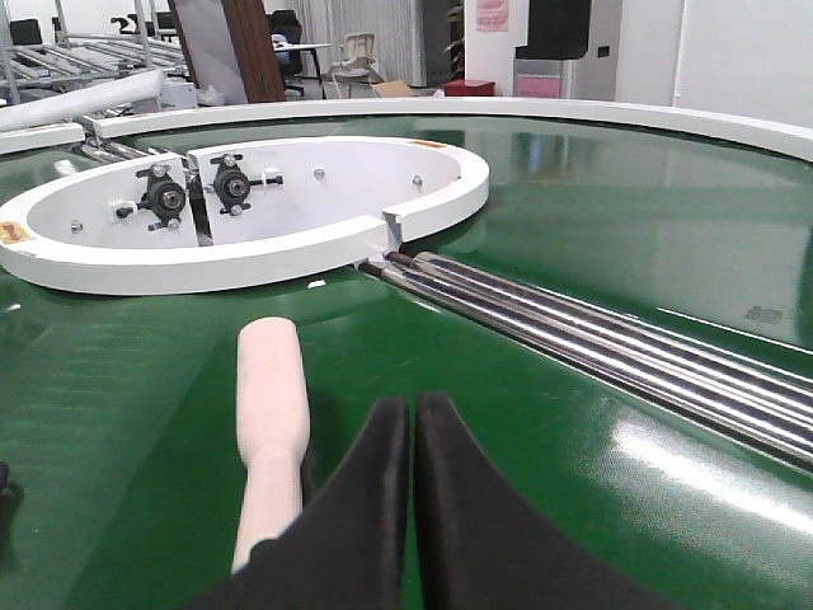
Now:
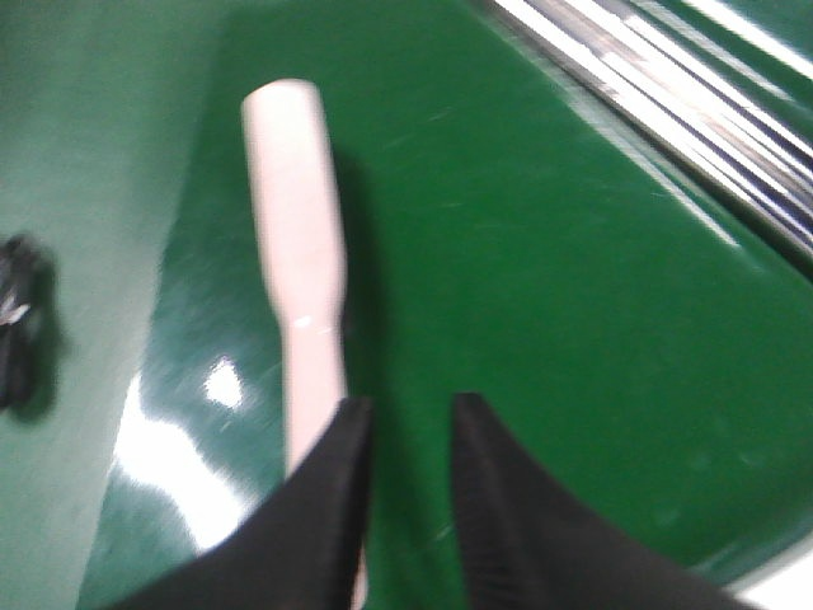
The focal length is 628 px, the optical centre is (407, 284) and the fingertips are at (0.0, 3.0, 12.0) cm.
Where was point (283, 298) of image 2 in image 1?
[250, 442]
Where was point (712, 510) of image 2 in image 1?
out of view
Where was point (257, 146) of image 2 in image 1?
[239, 359]
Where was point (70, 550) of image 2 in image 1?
out of view
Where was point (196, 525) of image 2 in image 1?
out of view
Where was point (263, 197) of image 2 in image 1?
[240, 386]
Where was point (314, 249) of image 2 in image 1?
[282, 408]
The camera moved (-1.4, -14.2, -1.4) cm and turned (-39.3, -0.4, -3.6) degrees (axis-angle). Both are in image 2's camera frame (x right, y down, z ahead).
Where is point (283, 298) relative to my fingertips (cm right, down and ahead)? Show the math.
Same point in image 1: (250, 442)
Lens distortion: small
With the camera's turn undone = (250, 442) rotated by (39.3, 0.4, 3.6) degrees = (247, -22)
Disparity in y = -22 - 298 = -320 px
Pixels from centre = -22 - 284 = -306 px
Depth = (focal length * move down - pixels from centre * move ahead) / disparity = (628 * (-14.2) - (-306) * (-1.4)) / (-320) = (-8917.6 - 428.4) / (-320) = -9346 / (-320) = 29.2 cm
Right of the camera = (x - centre x) * depth / focal length = (283 - 407) * 29.2 / 628 = -5.8 cm
Down from the camera = (y - centre y) * depth / focal length = (298 - 284) * 29.2 / 628 = 0.7 cm
Offset = (right, down, depth) - fingertips = (-5.8, 0.7, 29.2) - (0.0, 3.0, 12.0) = (-5.8, -2.3, 17.2) cm
Is that point where the fingertips would close? no
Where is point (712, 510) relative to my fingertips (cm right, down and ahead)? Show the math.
Same point in image 1: out of view, so can't triangulate
Depth by eye ≈ 30.3 cm
Right of the camera ≈ 14.5 cm
Down from the camera ≈ 10.8 cm
Offset = (right, down, depth) - fingertips = (14.5, 10.8, 30.3) - (0.0, 3.0, 12.0) = (14.5, 7.8, 18.3) cm
Is that point where the fingertips would close? no
